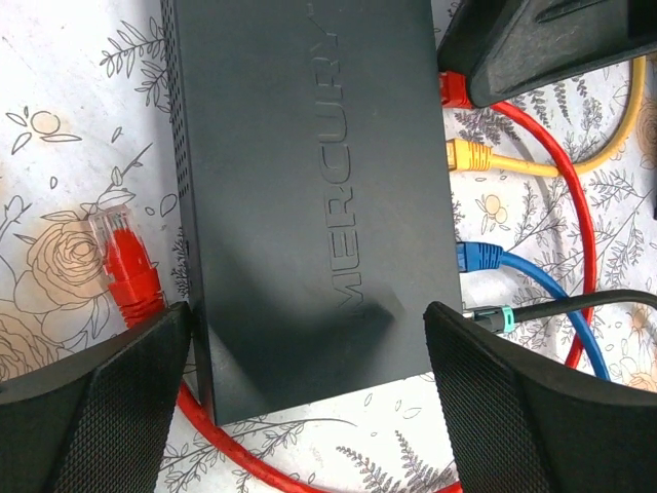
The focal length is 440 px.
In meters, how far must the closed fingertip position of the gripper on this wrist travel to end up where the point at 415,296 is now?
0.040

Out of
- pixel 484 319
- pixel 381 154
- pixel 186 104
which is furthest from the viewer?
pixel 484 319

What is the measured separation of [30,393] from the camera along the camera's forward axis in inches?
2.73

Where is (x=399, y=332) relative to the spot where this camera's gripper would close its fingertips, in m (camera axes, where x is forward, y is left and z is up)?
(0.010, -0.032, -0.010)

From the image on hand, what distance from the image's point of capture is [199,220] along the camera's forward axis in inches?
5.13

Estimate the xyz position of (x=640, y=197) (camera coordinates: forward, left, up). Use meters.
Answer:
(0.277, -0.193, 0.030)

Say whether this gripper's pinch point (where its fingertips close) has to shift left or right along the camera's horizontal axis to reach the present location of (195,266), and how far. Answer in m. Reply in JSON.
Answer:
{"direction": "left", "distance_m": 0.035}

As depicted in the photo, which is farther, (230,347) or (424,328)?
(424,328)

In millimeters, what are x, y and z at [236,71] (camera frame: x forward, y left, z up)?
(138, 29, 55)

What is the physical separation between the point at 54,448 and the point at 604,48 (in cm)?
20.7

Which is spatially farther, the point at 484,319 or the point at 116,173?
the point at 484,319

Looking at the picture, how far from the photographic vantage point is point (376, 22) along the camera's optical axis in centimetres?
16.2

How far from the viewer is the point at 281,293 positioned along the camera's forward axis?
14.1 cm

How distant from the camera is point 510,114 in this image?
21.3cm

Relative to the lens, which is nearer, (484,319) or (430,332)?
(430,332)

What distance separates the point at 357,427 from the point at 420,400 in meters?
0.033

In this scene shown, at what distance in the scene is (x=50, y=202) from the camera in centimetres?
13.5

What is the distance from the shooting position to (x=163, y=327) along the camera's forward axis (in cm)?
12.2

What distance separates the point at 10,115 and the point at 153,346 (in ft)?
0.281

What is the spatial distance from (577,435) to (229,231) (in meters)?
0.101

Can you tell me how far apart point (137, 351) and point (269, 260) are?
0.163 feet

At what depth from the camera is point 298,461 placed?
168 mm

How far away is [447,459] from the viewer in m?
0.200

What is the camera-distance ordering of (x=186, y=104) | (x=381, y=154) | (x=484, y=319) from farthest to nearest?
(x=484, y=319) > (x=381, y=154) > (x=186, y=104)

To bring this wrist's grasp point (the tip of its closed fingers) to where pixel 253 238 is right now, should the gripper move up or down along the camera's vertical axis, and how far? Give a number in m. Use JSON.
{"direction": "up", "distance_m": 0.023}

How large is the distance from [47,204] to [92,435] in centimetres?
8.4

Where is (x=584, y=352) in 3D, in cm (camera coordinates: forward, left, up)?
(24.4, -14.1, -5.9)
